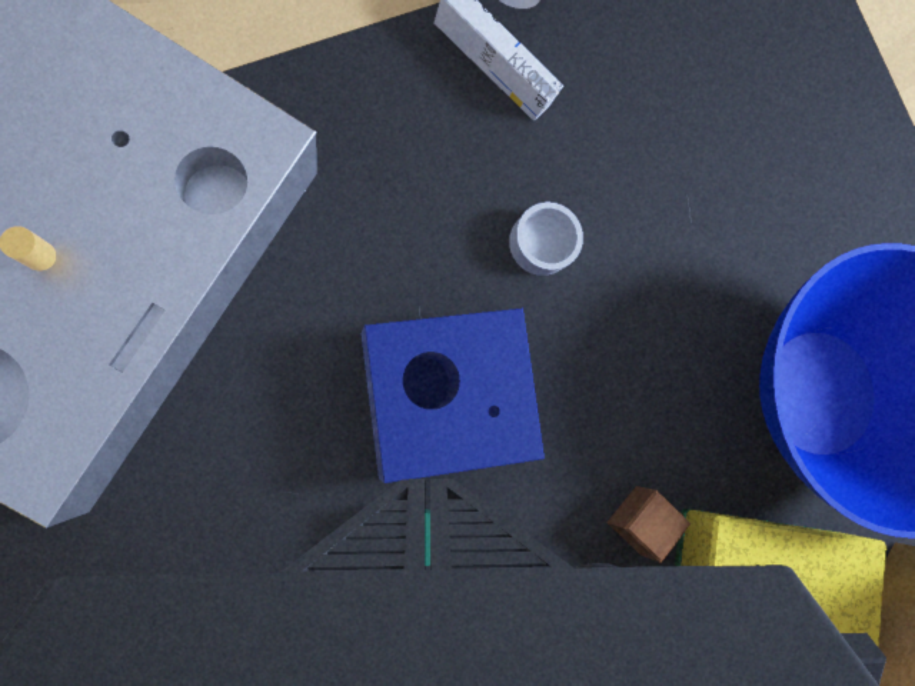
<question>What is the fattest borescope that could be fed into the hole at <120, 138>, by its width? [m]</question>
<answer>0.008</answer>
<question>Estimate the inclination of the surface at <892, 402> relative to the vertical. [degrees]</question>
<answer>36</answer>
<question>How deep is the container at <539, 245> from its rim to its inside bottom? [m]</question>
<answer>0.014</answer>
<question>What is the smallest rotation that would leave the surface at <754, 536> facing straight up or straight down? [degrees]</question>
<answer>0</answer>
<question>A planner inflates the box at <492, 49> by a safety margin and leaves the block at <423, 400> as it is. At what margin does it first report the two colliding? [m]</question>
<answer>0.115</answer>
